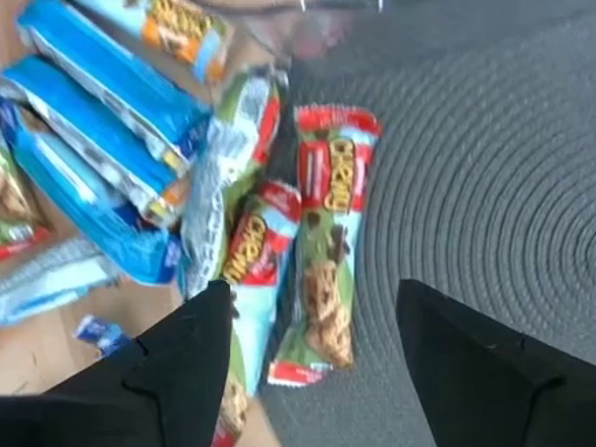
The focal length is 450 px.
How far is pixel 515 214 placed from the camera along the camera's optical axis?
0.206 meters

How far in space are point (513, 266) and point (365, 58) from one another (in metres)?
0.120

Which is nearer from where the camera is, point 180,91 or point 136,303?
point 180,91

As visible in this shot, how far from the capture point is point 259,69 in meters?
0.208

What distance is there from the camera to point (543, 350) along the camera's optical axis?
0.235 ft

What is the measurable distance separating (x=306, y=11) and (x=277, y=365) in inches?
6.76

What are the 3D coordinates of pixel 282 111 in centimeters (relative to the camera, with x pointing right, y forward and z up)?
(-0.8, 22.2, 5.6)

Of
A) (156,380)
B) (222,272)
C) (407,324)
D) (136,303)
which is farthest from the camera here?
(136,303)

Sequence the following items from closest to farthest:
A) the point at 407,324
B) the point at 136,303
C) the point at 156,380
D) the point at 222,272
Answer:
the point at 156,380, the point at 407,324, the point at 222,272, the point at 136,303

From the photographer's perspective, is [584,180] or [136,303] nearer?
[584,180]

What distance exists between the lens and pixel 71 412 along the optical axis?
0.119 ft

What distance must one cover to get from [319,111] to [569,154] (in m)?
0.112

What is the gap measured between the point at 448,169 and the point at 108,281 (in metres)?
0.181

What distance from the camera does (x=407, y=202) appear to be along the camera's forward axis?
216 millimetres

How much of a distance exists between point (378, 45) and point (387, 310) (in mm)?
127

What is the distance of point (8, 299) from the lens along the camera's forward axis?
231 millimetres

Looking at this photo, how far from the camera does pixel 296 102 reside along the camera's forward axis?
22.2cm

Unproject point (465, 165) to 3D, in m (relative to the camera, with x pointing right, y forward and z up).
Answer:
(0.077, 0.209, 0.027)

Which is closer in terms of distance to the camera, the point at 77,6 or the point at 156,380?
the point at 156,380

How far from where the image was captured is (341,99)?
0.715 feet

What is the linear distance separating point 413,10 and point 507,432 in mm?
194

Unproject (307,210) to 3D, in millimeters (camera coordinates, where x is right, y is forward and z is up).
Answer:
(4, 201, 6)

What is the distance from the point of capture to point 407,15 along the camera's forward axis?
0.210 meters
